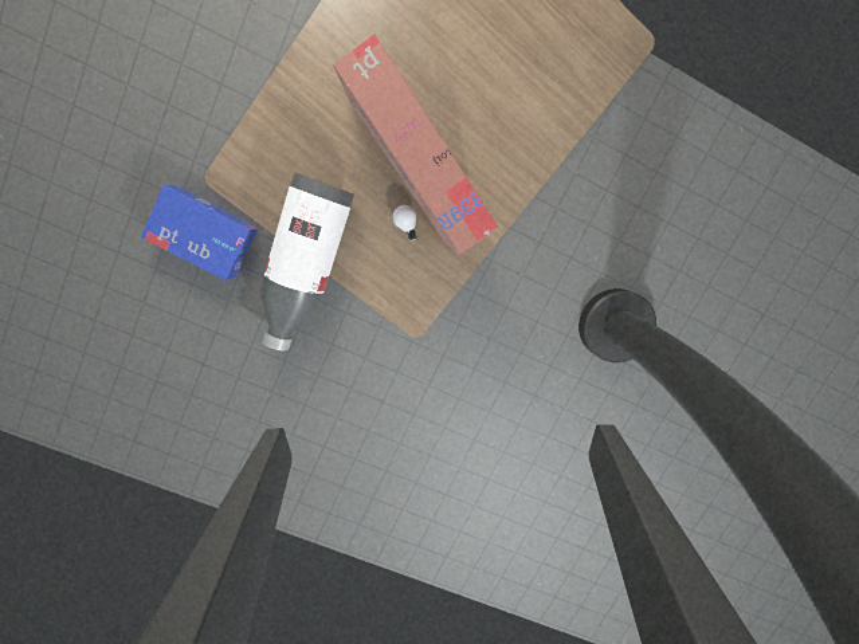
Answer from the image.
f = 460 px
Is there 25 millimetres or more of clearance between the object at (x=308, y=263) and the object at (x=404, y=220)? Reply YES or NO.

YES.

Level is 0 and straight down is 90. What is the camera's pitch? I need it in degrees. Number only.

77

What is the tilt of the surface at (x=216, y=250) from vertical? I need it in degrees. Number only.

90

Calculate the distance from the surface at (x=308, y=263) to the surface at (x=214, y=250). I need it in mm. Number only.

111

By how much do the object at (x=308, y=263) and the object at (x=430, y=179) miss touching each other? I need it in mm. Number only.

52

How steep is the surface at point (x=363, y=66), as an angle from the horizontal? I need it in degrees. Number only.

0

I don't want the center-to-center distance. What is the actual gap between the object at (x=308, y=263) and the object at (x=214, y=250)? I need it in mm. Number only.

29

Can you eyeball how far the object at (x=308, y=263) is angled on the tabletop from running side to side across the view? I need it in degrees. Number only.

70

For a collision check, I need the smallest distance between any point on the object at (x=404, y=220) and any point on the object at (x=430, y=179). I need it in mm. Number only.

9

